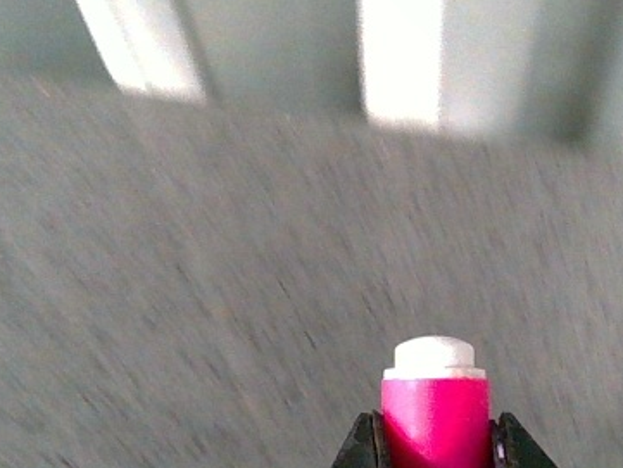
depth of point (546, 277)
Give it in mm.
225
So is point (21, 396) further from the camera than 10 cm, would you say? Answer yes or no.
Yes
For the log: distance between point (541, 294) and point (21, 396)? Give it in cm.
17.1
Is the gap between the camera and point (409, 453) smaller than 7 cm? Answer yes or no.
No
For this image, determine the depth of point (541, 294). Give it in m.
0.221
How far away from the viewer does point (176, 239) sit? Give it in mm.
254
